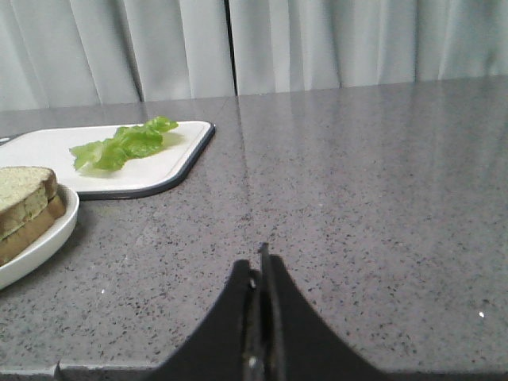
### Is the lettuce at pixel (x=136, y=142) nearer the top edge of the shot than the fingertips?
yes

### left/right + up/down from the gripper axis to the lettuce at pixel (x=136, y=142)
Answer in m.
left by 0.147 meters; down by 0.054 meters

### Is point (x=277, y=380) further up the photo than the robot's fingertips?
no

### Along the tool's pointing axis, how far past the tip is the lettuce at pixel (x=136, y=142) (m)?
about 0.371 meters

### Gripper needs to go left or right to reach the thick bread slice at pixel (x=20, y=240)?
left

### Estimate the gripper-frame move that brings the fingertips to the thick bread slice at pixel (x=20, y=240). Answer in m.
left by 0.184 meters; down by 0.080 meters; forward by 0.172 meters

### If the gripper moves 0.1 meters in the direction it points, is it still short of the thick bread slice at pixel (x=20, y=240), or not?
yes

